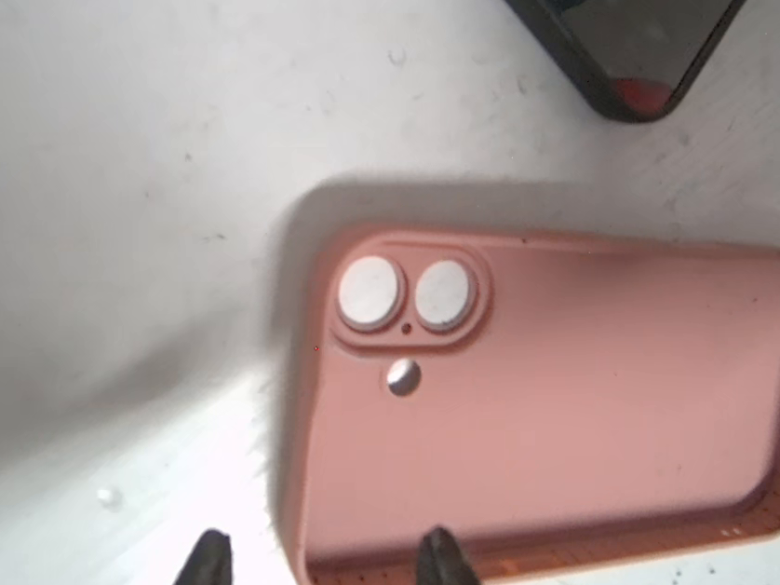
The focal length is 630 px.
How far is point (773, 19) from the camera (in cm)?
16.1
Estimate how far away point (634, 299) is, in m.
0.15
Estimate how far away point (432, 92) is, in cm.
13.0
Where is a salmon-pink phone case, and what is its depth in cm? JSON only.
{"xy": [571, 406], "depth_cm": 15.2}
